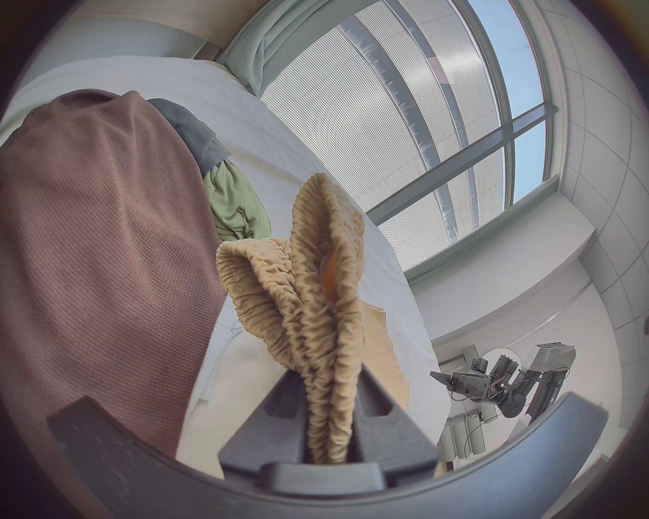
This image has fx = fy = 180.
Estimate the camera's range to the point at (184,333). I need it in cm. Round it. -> Along the camera's viewing axis, the point at (184,333) is 10 cm out.
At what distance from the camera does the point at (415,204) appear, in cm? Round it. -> From the lens, the point at (415,204) is about 141 cm away.
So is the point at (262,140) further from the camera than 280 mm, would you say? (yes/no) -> yes
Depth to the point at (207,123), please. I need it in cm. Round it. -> The z-distance from the camera to the point at (207,123) is 25 cm.
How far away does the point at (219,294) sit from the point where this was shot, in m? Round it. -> Seen from the camera, the point at (219,294) lies at a depth of 0.15 m.
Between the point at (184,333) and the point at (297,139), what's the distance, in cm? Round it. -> The distance from the point at (184,333) to the point at (297,139) is 100 cm.
